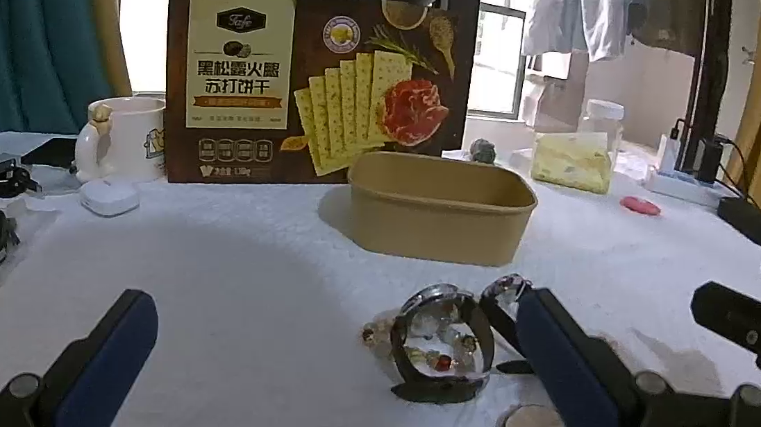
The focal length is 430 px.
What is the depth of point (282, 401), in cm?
19.5
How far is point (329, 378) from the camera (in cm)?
21.4
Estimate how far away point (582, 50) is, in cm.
144.9
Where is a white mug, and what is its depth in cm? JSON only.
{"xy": [118, 144], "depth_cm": 41.6}
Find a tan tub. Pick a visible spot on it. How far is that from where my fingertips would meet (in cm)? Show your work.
Where the fingertips would meet: pixel (333, 280), depth ≈ 13.1 cm
Tan tub: pixel (419, 207), depth ≈ 32.7 cm
Ahead = object depth - fingertip depth = 32.7 - 13.1 = 19.6 cm
Right of the fingertips ≈ 6.6 cm
Down from the fingertips ≈ -0.5 cm
Total distance = sqrt(ahead^2 + right^2 + down^2) = sqrt(19.6^2 + 6.6^2 + (-0.5)^2) = 20.7 cm
